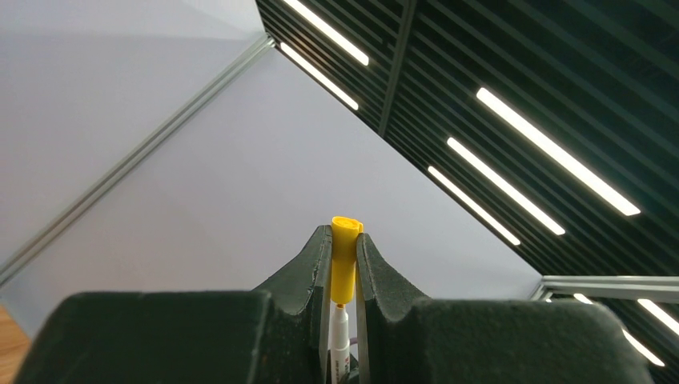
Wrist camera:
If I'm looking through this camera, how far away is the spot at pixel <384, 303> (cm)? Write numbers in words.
seven centimetres
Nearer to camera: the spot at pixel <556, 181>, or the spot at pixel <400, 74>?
the spot at pixel <556, 181>
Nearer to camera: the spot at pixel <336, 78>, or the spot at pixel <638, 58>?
the spot at pixel <638, 58>
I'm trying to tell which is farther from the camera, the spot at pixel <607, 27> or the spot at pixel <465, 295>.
the spot at pixel <607, 27>
